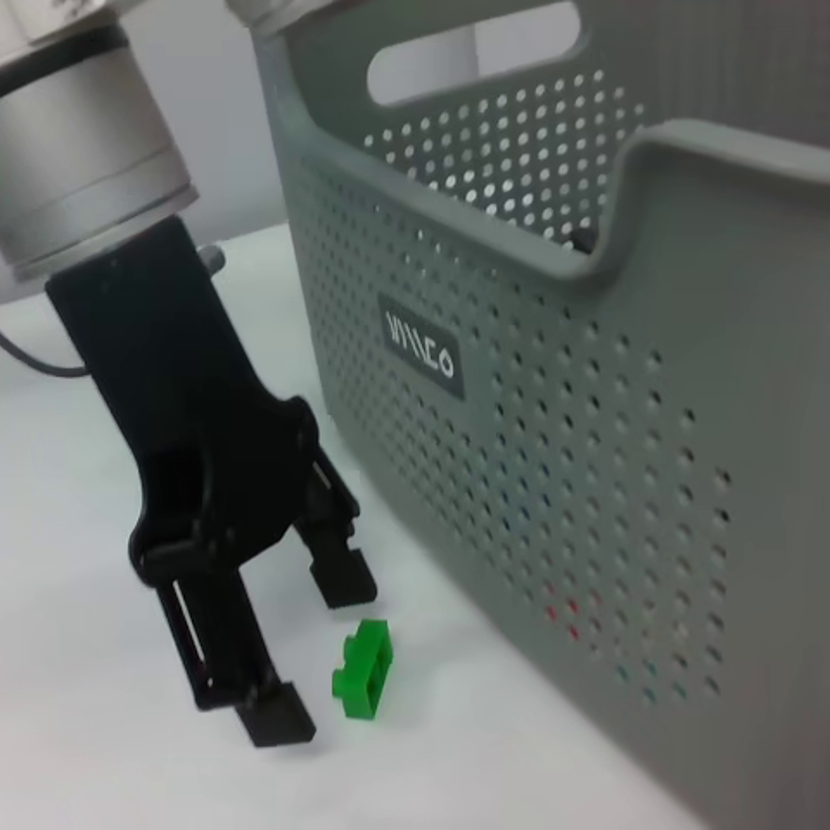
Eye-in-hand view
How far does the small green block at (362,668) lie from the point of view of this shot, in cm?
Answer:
The small green block at (362,668) is at a depth of 33.8 cm.
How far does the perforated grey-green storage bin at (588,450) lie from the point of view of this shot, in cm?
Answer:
The perforated grey-green storage bin at (588,450) is at a depth of 26.0 cm.
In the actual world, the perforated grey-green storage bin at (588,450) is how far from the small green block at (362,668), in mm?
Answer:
A string stretched from the perforated grey-green storage bin at (588,450) to the small green block at (362,668) would measure 118 mm.
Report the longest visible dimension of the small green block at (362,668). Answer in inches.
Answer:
At its longest, the small green block at (362,668) measures roughly 1.3 in.
